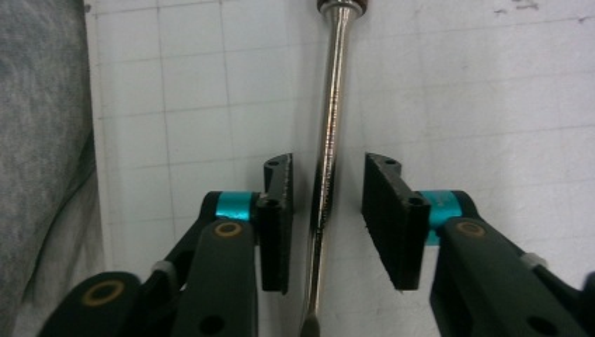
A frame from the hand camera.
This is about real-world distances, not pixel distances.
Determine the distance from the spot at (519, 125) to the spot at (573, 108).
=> ~2.0 cm.
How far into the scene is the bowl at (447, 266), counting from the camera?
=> Bowl not visible.
